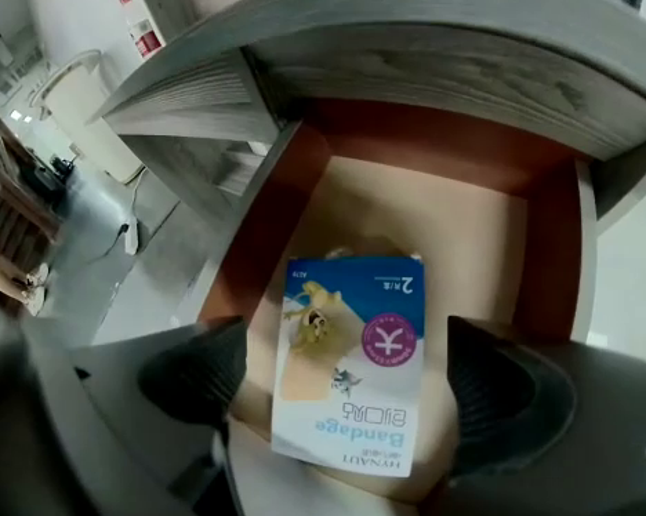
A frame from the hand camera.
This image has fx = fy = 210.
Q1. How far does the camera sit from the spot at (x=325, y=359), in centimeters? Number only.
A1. 12.6

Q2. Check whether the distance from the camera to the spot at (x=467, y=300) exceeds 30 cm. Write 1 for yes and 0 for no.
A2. 0

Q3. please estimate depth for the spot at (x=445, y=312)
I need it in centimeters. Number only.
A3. 13.2

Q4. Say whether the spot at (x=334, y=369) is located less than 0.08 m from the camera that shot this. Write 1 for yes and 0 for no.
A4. 0

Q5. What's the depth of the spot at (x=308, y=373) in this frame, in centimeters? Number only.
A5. 12.7

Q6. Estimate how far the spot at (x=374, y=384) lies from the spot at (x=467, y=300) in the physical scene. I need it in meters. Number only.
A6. 0.085

